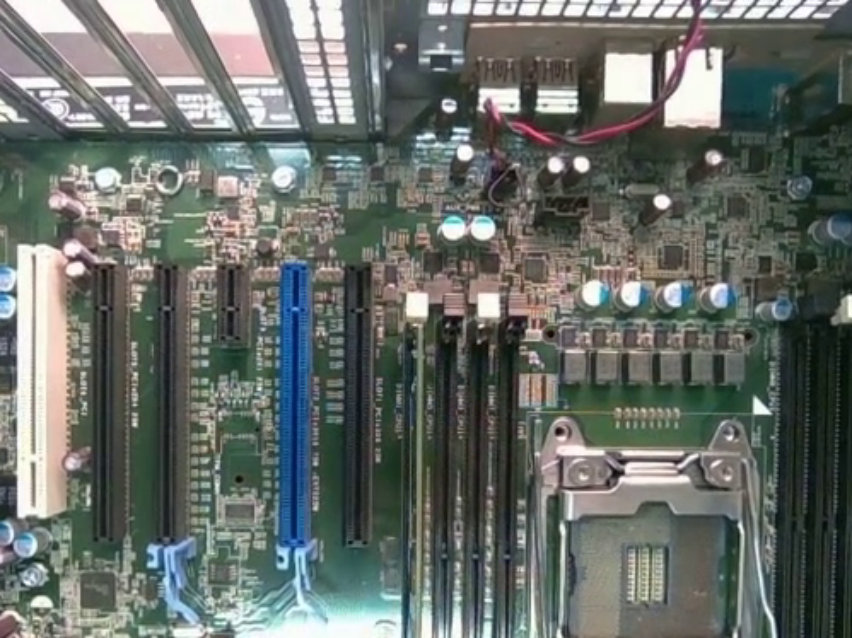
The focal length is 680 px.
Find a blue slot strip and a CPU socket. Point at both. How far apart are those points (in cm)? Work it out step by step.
Blue slot strip: pixel (296, 340), depth ≈ 21.7 cm
CPU socket: pixel (649, 594), depth ≈ 22.4 cm
Difference across the image ≈ 14.4 cm
Depth difference = 22.4 − 21.7 = 0.7 cm
Straight-line distance = √(difference across the image² + depth difference²) = √(14.4² + 0.7²) = 14.4 cm
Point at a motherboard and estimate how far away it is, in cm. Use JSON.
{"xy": [318, 403], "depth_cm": 22.5}
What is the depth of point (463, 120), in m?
0.22
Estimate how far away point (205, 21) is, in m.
0.15
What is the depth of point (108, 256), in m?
0.23
